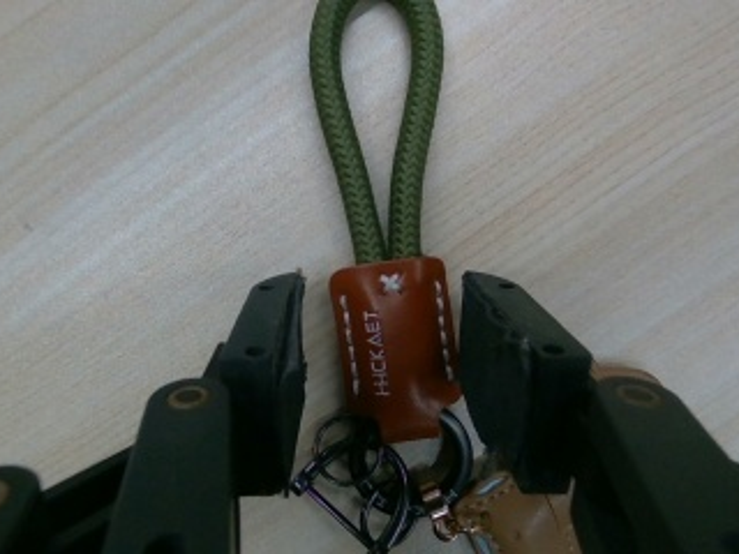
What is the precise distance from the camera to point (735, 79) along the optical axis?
120mm

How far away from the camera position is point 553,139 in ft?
0.389

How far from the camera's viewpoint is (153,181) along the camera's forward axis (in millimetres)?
113

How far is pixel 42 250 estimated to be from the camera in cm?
11.2

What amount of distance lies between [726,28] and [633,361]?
0.262 ft

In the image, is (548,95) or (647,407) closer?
(647,407)

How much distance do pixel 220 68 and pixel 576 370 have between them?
0.098m

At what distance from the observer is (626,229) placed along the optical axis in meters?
0.120

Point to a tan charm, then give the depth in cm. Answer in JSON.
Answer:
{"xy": [497, 513], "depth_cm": 11.3}

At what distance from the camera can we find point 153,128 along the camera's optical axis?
11.3 cm

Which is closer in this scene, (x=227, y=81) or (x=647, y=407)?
(x=647, y=407)

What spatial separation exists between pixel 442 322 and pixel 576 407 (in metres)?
0.028

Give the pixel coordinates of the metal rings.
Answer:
[361, 478]

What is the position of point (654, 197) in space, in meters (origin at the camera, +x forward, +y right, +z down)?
(0.121, 0.066, -0.019)

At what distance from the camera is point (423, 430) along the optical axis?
0.334ft

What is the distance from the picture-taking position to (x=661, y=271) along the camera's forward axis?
121mm

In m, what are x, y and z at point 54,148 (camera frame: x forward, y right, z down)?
(0.112, -0.073, -0.030)

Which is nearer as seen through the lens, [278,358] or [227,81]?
[278,358]

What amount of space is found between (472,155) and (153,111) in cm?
7.4
